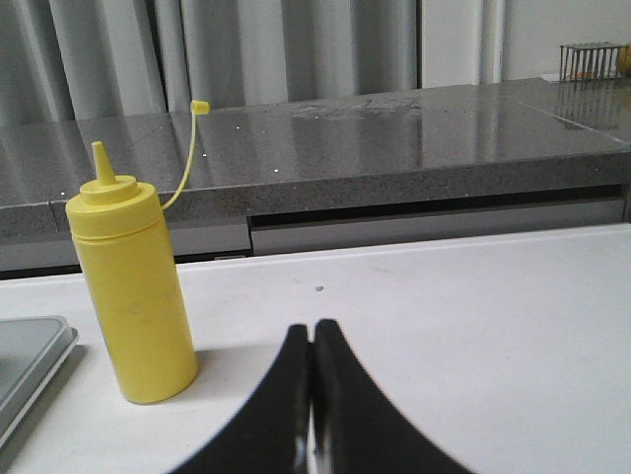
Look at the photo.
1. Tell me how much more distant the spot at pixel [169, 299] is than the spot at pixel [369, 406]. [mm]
293mm.
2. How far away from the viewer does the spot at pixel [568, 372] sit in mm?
375mm.
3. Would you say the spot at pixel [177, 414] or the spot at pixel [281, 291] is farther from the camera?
The spot at pixel [281, 291].
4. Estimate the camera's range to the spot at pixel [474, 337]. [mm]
426mm.
